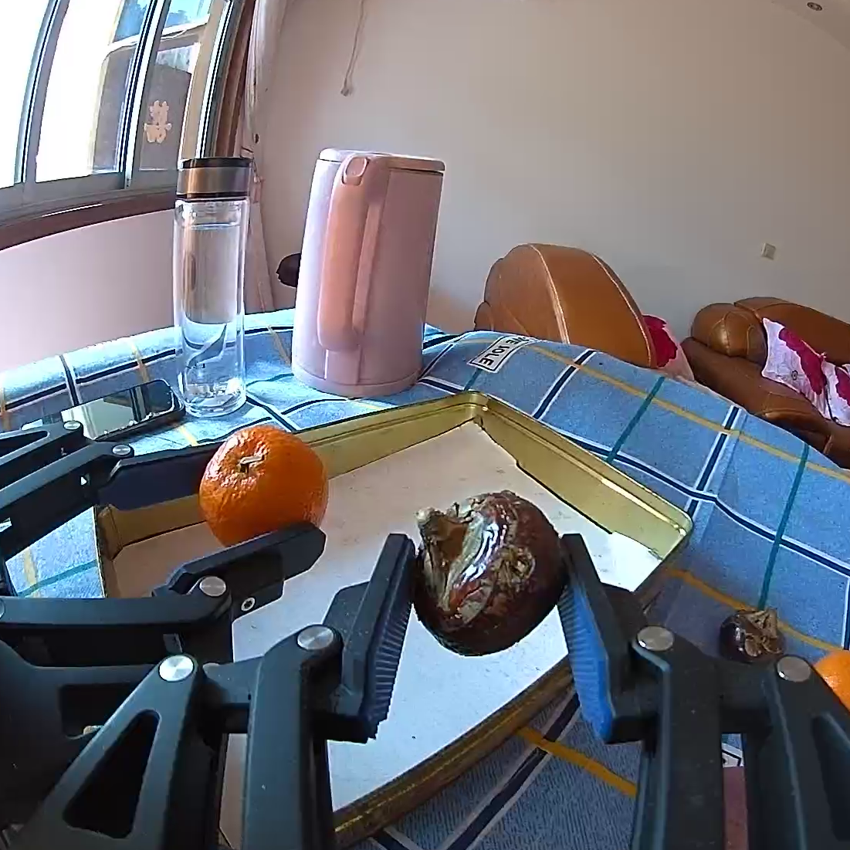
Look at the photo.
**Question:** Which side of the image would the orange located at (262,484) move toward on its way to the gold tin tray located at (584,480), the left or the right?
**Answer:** right

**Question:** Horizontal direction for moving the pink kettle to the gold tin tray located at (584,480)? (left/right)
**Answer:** right

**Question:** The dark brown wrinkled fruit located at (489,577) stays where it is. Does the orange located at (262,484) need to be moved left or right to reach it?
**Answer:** right

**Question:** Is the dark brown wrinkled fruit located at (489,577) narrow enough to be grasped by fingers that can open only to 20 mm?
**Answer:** nope

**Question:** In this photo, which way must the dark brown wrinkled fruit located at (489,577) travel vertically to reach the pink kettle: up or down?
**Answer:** up

